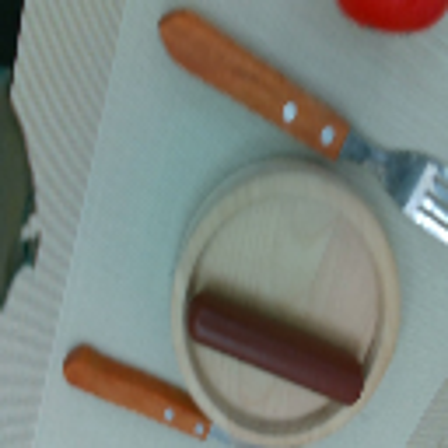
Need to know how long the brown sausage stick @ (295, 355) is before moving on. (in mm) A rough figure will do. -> 110
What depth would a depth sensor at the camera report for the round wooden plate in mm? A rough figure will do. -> 246
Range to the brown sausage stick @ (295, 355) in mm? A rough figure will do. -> 257
